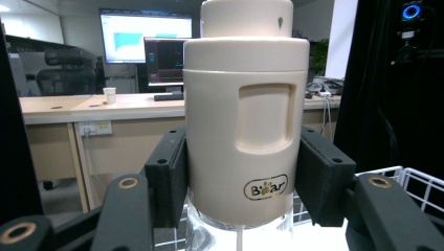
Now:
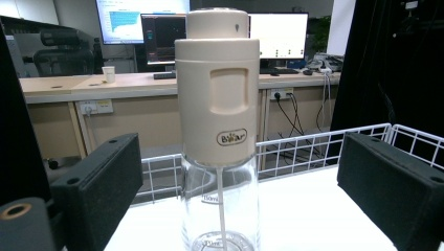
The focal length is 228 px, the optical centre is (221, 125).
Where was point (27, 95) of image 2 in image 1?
[27, 116]
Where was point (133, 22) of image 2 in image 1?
[136, 42]
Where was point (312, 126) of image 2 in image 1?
hidden
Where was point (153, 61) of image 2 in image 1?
[154, 82]
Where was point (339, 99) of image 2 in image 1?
[340, 124]
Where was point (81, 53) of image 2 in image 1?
[83, 73]
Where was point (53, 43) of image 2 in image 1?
[57, 63]
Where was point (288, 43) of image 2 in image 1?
hidden
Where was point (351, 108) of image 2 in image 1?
[352, 132]
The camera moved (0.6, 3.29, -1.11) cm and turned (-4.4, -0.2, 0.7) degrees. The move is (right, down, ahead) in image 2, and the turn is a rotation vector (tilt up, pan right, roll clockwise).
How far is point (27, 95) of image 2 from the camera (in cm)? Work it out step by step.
In image 1: (27, 116)
Lens distortion: small
With the camera's turn undone = (27, 116) rotated by (4.4, 0.2, -0.7) degrees = (27, 101)
Parallax in y = 101 - 95 = 6 px, too small to triangulate
Estimated depth ≈ 120.3 cm
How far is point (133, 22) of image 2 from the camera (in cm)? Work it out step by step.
In image 1: (136, 42)
Lens distortion: small
With the camera's turn undone = (136, 42) rotated by (4.4, 0.2, -0.7) degrees = (133, 23)
Parallax in y = 23 - 22 = 1 px, too small to triangulate
Estimated depth ≈ 351.9 cm
